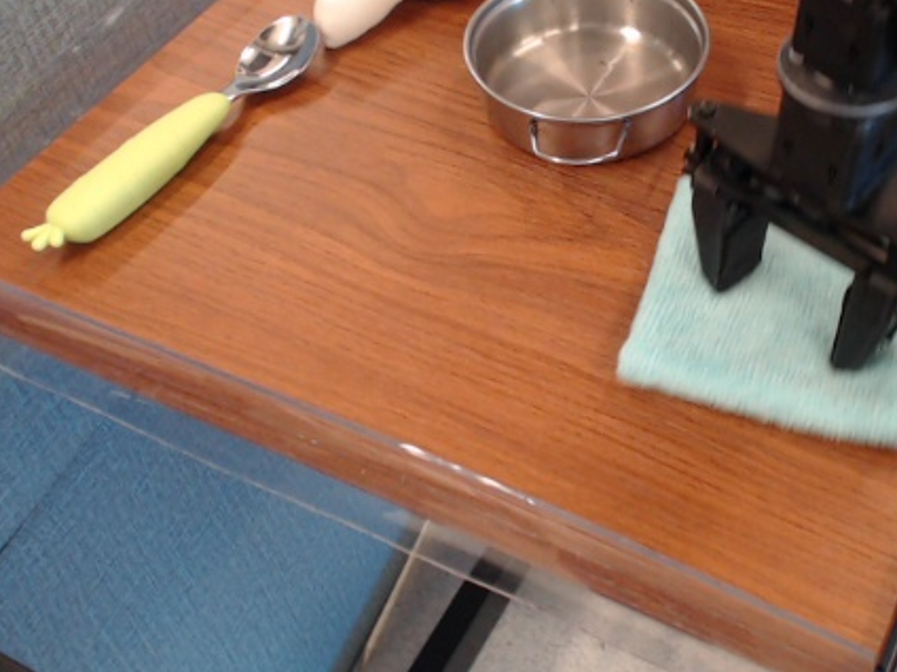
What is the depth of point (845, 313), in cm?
40.7
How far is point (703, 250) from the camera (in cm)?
44.3
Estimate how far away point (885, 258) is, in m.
0.396
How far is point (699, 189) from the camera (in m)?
0.424
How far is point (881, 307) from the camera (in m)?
0.394
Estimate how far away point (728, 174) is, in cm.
42.5
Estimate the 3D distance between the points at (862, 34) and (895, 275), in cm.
8.6
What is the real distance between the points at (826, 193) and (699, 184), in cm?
5.1
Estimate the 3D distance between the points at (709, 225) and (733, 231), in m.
0.023
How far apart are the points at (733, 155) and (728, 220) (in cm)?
2.9
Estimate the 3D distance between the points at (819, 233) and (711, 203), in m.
0.038
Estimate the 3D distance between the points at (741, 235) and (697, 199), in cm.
4.2
